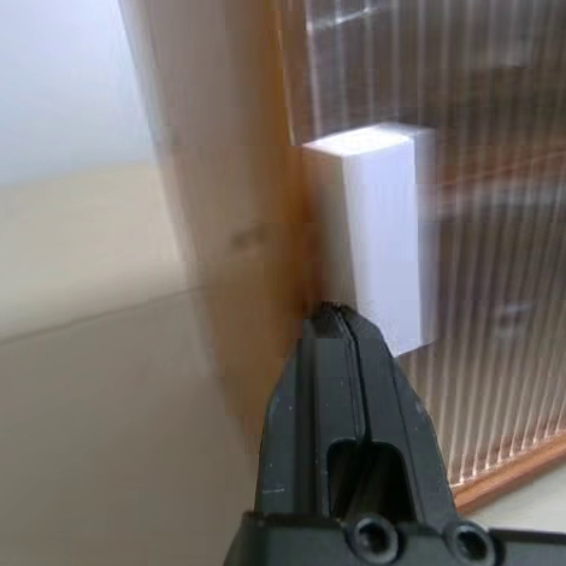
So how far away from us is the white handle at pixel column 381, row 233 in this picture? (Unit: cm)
10

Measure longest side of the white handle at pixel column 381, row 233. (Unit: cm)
5

